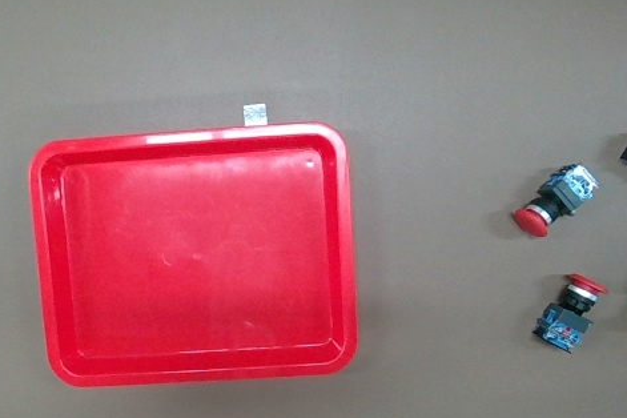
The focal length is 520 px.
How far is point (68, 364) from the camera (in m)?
0.561
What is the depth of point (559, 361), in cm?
57.1
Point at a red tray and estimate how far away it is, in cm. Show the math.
Location: (43, 257)
Edge pixels: (37, 267), (353, 246)
Size in the image = √((353 - 37)² + (267 - 246)²) = 317 px
Physical size ≈ 33.4 cm
Depth = focal length · physical size / size in the image = 520 · 33.4 / 317 = 54.8 cm
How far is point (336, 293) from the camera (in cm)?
55.7
